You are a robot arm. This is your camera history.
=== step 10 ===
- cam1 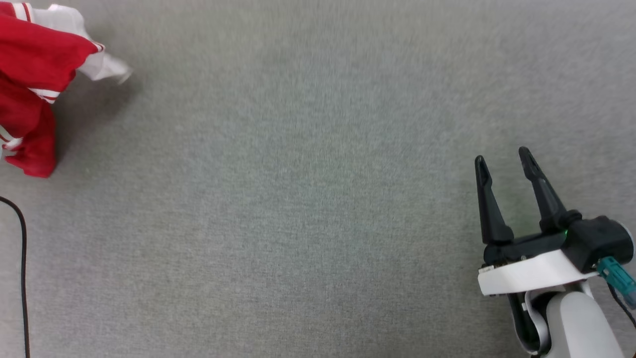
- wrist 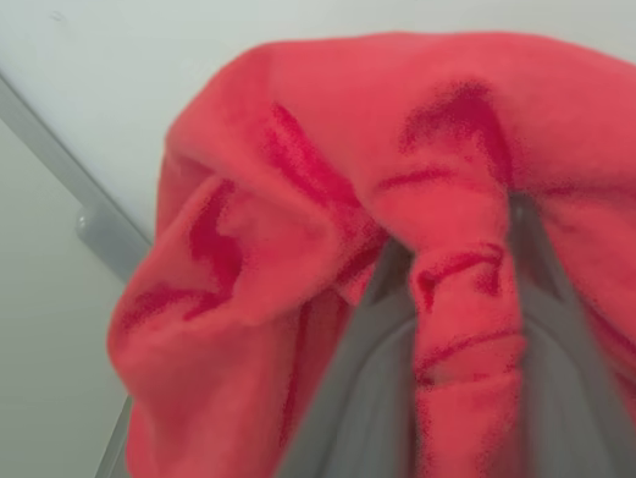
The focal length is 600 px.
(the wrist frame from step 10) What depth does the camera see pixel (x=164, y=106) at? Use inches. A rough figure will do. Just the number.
25

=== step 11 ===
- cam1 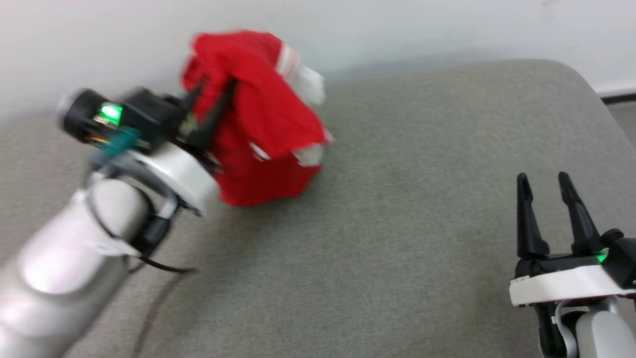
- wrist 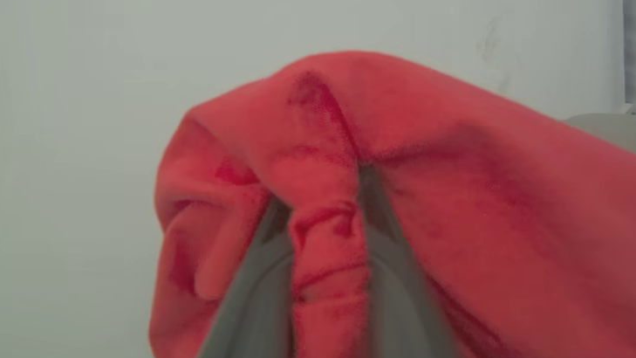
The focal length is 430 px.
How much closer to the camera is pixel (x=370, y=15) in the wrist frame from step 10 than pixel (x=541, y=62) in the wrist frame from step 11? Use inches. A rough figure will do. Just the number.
10

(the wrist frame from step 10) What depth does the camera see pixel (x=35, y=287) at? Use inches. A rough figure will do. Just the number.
25

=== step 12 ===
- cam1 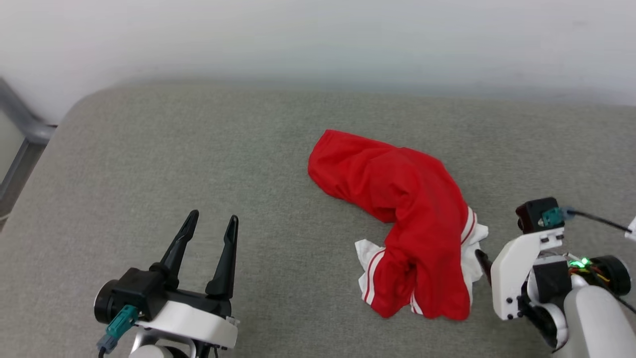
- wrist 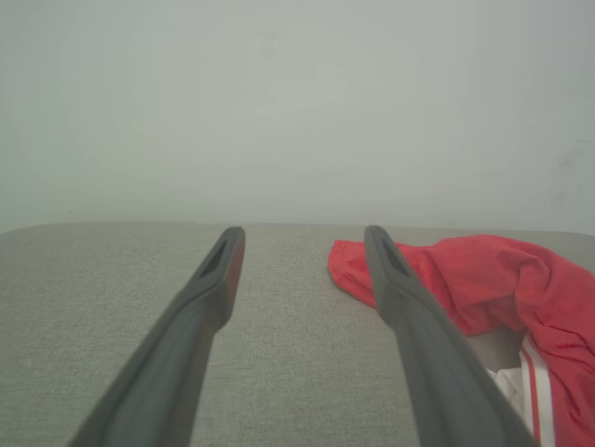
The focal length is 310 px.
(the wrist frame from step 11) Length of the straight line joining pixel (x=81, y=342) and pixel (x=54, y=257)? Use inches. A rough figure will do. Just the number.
4

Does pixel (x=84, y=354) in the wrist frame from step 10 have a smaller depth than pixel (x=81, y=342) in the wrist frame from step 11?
no

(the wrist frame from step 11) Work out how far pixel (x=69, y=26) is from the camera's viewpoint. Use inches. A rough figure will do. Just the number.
16

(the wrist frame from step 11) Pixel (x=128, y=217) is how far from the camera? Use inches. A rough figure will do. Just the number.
18

